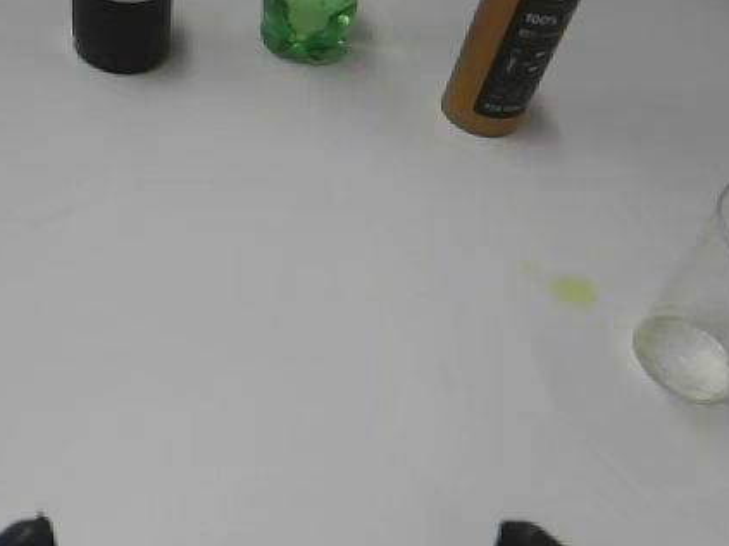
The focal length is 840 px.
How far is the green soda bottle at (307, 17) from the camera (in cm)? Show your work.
Real size ≈ 5.5 cm
Edge pixels: (262, 17), (354, 17)
Size in the image = 354 - 262 = 92 px
Depth = focal length * real size / size in the image = 840 * 5.5 / 92 = 50.2 cm
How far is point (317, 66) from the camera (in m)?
0.526
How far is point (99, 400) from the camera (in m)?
0.368
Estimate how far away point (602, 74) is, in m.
0.545
